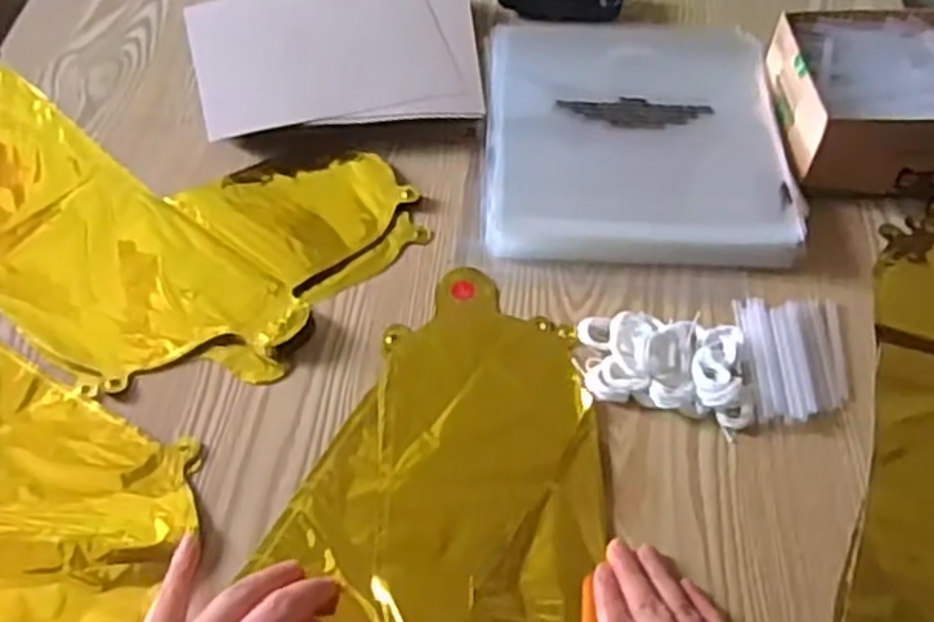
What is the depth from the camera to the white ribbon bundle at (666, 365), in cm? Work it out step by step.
Edge pixels: (578, 359), (752, 382)
True size across the view ≈ 10.6 cm
Size in the image = √((752 − 578)² + (382 − 359)²) = 176 px
Focal length ≈ 860 px
Depth = focal length × true size / size in the image = 860 × 10.6 / 176 = 51.8 cm
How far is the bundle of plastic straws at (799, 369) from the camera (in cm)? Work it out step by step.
Edge pixels: (790, 300), (790, 425)
True size across the view ≈ 7.7 cm
Size in the image = 425 − 300 = 125 px
Depth = focal length × true size / size in the image = 860 × 7.7 / 125 = 53.0 cm
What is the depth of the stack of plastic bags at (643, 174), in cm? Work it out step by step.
Edge pixels: (480, 209), (805, 209)
True size across the view ≈ 24.0 cm
Size in the image = 805 − 480 = 325 px
Depth = focal length × true size / size in the image = 860 × 24.0 / 325 = 63.5 cm
